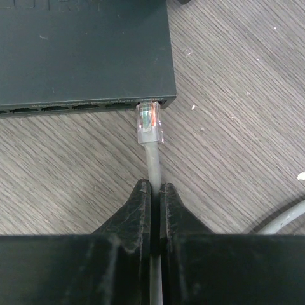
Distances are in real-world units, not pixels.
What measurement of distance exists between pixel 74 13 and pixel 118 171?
81 mm

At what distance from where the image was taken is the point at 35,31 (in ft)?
0.429

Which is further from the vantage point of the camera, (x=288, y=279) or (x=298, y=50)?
(x=298, y=50)

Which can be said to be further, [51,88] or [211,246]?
[51,88]

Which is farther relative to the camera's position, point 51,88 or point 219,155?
point 219,155

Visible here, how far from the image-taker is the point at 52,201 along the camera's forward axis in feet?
0.473

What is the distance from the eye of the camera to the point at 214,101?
16.3cm

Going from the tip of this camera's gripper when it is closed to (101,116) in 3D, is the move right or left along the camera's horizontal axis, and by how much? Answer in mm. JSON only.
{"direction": "left", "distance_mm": 31}

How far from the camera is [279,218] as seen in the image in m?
0.154

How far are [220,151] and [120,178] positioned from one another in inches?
2.38

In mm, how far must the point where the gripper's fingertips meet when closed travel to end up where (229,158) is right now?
47

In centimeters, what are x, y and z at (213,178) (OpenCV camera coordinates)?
(3.5, 1.5, 15.8)

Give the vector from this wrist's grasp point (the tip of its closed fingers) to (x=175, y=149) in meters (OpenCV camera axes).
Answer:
(0.011, -0.022, 0.008)

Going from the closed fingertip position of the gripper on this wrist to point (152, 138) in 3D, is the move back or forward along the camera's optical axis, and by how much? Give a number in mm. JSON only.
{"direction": "back", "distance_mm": 20}

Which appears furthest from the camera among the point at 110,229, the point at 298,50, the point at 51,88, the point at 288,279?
the point at 298,50

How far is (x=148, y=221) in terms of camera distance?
3.66 inches

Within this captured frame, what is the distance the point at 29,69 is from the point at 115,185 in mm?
71

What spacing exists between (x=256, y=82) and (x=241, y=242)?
155mm

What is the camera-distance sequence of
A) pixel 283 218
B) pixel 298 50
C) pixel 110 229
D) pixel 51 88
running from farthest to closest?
1. pixel 298 50
2. pixel 283 218
3. pixel 51 88
4. pixel 110 229

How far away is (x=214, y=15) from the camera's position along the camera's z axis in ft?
0.554

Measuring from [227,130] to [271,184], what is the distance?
0.139ft

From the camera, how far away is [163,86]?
0.134m

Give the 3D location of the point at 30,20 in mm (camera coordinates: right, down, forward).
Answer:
(-57, -62, 131)

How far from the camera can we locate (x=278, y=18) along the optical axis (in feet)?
0.576

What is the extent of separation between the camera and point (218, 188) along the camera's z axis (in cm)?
15.8

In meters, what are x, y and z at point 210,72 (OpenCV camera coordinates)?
(0.035, -0.048, 0.165)

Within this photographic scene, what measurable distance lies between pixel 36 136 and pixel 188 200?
0.292ft
